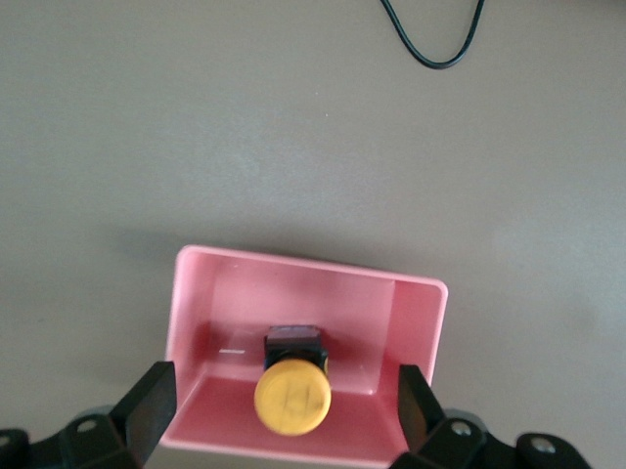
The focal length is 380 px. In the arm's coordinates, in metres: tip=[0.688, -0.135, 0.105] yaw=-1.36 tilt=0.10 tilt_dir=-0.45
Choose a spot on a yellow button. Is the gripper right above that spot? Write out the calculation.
Yellow button: at (291, 395)
Spot straight below the gripper: (289, 315)
Offset right in the image ≈ 0.000 m
Offset up in the image ≈ -0.023 m
Image right, in the arm's axes = (cos(yaw), sin(yaw)) = (cos(-1.36), sin(-1.36)) = (0.209, -0.978)
Image up, in the arm's axes = (-sin(yaw), cos(yaw)) = (0.978, 0.209)
Move = offset right · image right + offset up · image up = 0.000 · (0.209, -0.978) + (-0.023) · (0.978, 0.209) = (-0.022, -0.005) m
Goal = tip + move = (0.688, -0.135) + (-0.022, -0.005) = (0.666, -0.140) m
Distance to move = √((-0.022)² + (-0.005)²) = 0.023 m
Lined up (within 0.02 m)? 0.023 ≥ 0.02, so no
